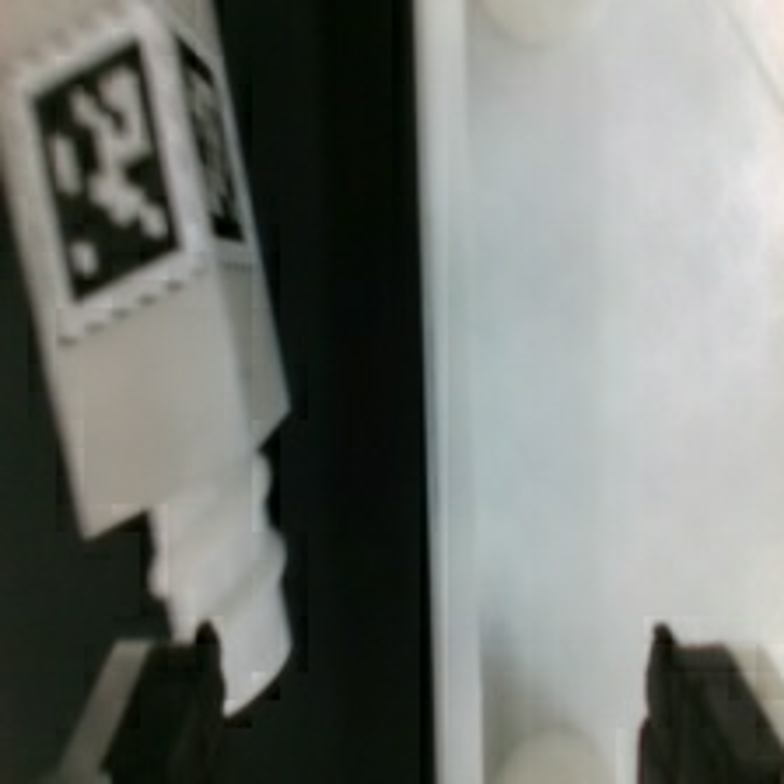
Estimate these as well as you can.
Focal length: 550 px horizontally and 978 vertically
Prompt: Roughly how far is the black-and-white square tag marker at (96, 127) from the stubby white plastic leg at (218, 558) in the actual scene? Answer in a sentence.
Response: The stubby white plastic leg at (218, 558) lies at a distance from the black-and-white square tag marker at (96, 127) of about 46 mm.

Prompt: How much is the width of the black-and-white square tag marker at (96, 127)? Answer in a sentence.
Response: The physical width of the black-and-white square tag marker at (96, 127) comes out to 18 mm.

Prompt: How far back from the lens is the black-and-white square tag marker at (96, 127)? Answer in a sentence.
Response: The black-and-white square tag marker at (96, 127) is at a depth of 90 mm.

